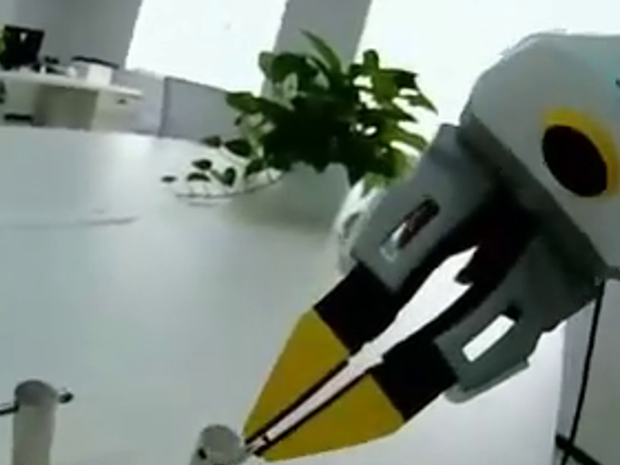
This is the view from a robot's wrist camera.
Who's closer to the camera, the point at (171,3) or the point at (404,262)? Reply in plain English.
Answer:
Comparing how far the point at (171,3) and the point at (404,262) are from the camera, the nearer is the point at (404,262).
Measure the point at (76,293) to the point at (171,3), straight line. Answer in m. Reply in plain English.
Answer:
The vector from the point at (76,293) to the point at (171,3) has a length of 4.13 metres.
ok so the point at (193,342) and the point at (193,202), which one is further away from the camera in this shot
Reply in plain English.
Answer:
Of the pair the point at (193,342) and the point at (193,202), the one farther out is the point at (193,202).
